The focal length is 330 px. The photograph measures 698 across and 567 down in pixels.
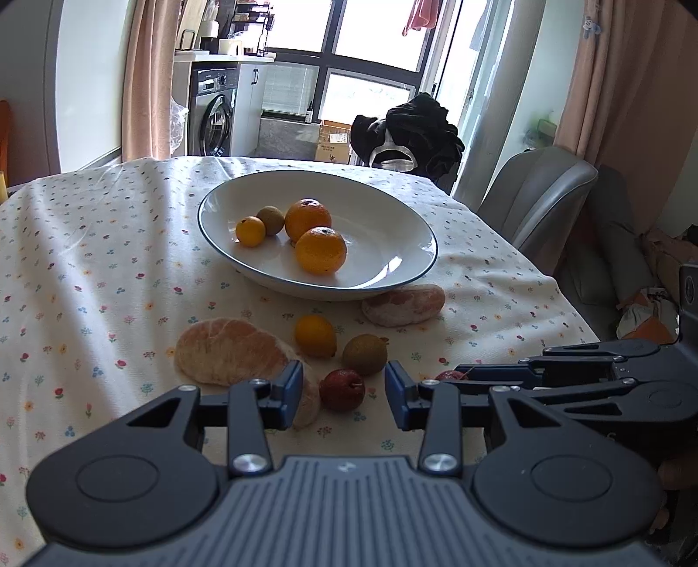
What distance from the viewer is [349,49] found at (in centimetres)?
211.9

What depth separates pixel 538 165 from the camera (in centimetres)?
98.5

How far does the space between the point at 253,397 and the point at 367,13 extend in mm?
2899

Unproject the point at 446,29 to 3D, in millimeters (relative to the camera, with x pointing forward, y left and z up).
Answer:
(1614, -709, 1816)

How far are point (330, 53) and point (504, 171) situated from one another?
1.96 m

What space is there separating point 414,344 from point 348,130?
2371 millimetres

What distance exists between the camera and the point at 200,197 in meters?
0.33

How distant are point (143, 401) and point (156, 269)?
115mm

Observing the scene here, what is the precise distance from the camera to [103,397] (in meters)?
0.13

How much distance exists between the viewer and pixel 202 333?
0.570ft

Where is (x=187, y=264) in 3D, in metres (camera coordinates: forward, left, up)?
(0.238, 0.126, 0.021)

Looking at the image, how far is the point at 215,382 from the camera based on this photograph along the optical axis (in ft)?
0.54

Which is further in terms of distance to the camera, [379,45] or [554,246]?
[379,45]

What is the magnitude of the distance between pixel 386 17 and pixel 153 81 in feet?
6.79

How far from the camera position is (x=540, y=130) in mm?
1050

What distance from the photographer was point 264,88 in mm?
2256

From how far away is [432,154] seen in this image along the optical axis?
1.10 metres

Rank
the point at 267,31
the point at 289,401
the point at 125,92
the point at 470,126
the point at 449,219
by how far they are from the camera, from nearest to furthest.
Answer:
the point at 289,401 < the point at 449,219 < the point at 125,92 < the point at 470,126 < the point at 267,31

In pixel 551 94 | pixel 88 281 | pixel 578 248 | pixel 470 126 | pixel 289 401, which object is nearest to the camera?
pixel 289 401

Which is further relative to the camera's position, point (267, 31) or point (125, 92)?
point (267, 31)

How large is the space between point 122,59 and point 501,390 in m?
1.27

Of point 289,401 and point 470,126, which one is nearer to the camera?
point 289,401

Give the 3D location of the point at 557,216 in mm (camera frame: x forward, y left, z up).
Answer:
(780, -621, 217)
